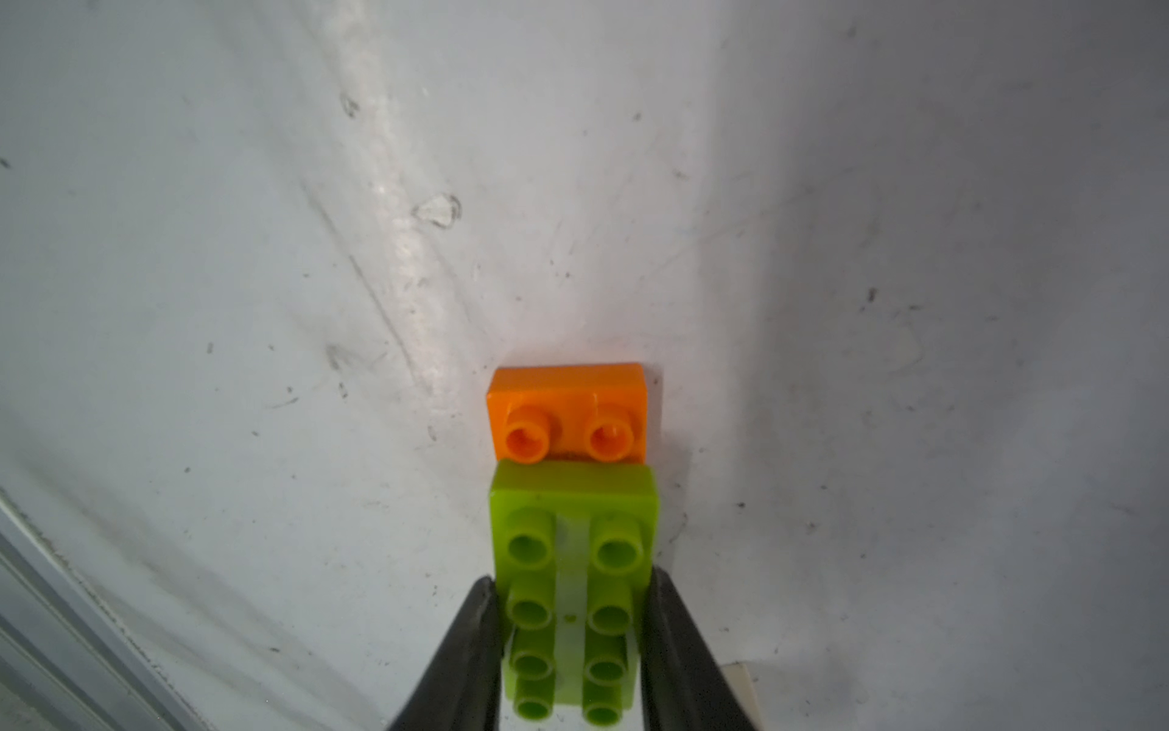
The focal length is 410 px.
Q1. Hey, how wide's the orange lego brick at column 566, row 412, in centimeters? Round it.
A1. 2 centimeters

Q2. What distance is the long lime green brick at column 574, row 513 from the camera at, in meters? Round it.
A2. 0.08 meters

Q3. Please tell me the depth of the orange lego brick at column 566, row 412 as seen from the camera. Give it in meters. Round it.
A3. 0.08 meters

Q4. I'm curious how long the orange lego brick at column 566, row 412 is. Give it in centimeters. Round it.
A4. 3 centimeters

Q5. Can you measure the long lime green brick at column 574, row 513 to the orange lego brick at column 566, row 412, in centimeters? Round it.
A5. 2 centimeters

